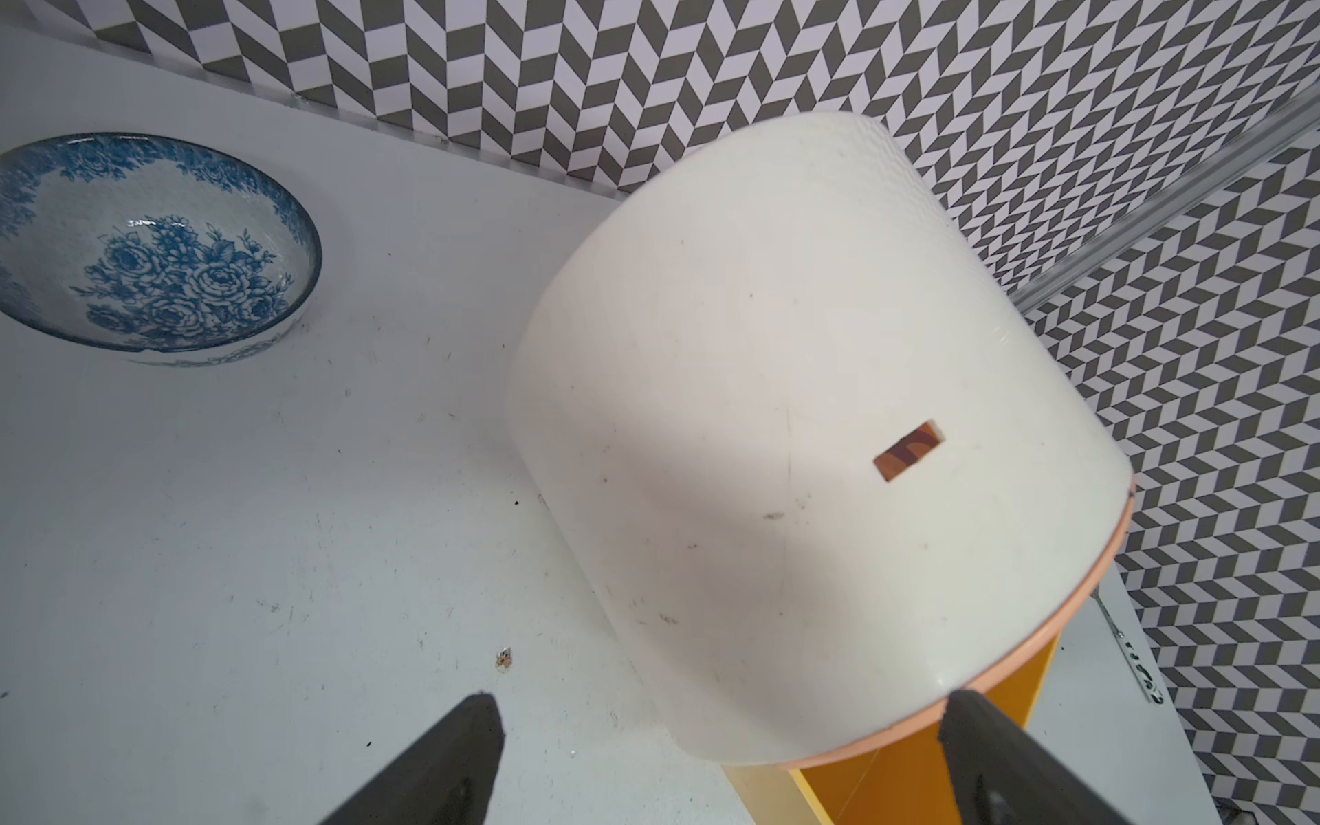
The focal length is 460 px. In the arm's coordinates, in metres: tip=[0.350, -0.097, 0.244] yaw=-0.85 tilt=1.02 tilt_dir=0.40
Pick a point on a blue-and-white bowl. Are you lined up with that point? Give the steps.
Blue-and-white bowl: pixel (162, 250)
Where the gripper would land if lowered straight down: (528, 698)
Offset right in the image ≈ -0.231 m
Offset up in the image ≈ 0.210 m
Image right, in the arm's axes = (cos(yaw), sin(yaw)) = (cos(-0.85), sin(-0.85)) = (0.660, -0.751)
Image up, in the arm's axes = (-sin(yaw), cos(yaw)) = (0.751, 0.660)
Move = offset right × image right + offset up × image up = -0.231 × (0.660, -0.751) + 0.210 × (0.751, 0.660) = (0.005, 0.312) m
Goal = tip + move = (0.350, -0.097) + (0.005, 0.312) = (0.355, 0.215) m
Length of the move = √(0.005² + 0.312²) = 0.312 m
Lined up (within 0.02 m)? 0.312 ≥ 0.02, so no
